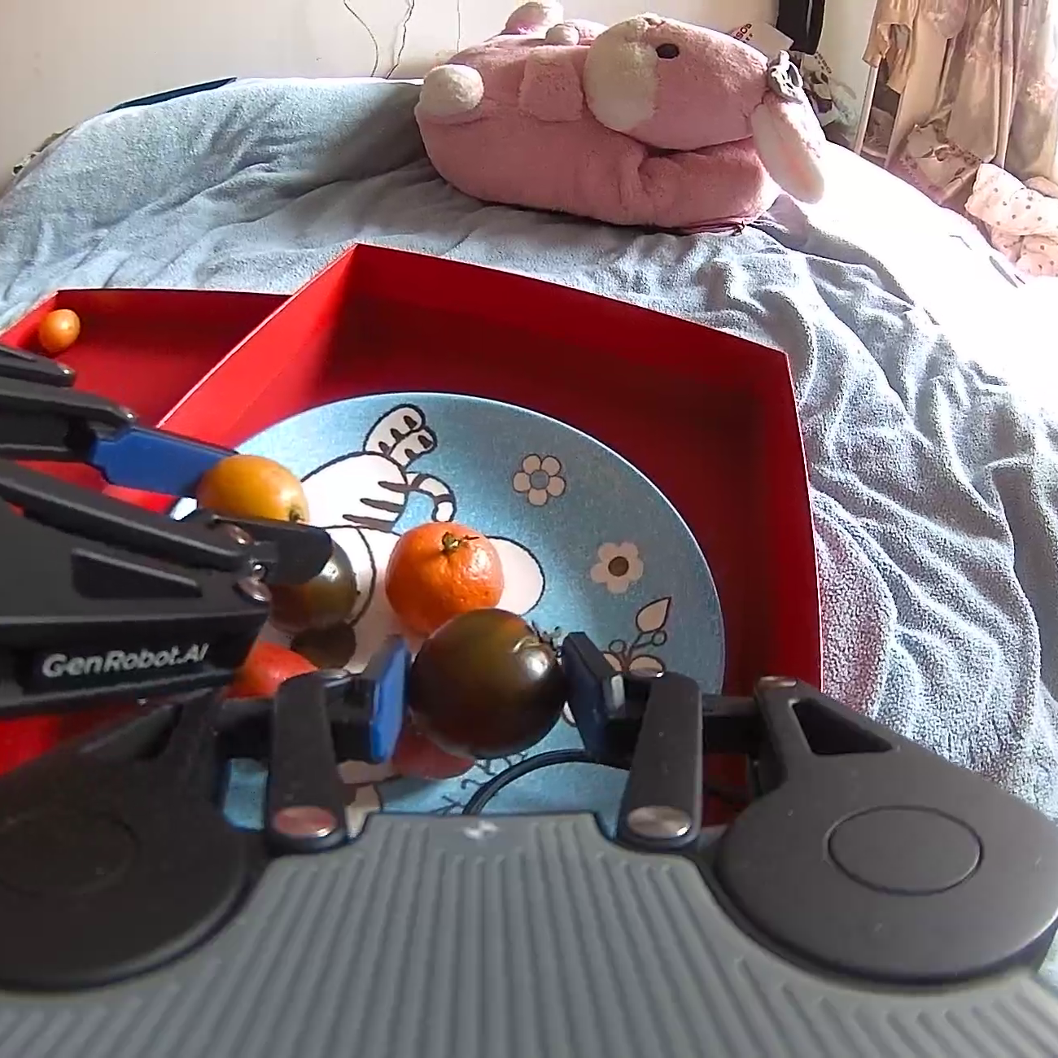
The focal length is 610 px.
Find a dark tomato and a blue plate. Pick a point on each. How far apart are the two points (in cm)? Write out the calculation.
Dark tomato: at (484, 677), depth ≈ 12.2 cm
Blue plate: at (597, 556), depth ≈ 24.1 cm
Offset across the image ≈ 4.8 cm
Depth offset = 24.1 − 12.2 = 11.9 cm
Straight-line distance = √(offset across the image² + depth offset²) = √(4.8² + 11.9²) = 12.8 cm
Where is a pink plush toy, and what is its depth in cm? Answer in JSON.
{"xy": [661, 123], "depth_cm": 43.9}
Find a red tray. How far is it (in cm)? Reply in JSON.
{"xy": [692, 402], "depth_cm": 29.2}
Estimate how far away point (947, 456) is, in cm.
29.4
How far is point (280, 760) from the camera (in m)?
0.067
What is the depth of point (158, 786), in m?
0.057
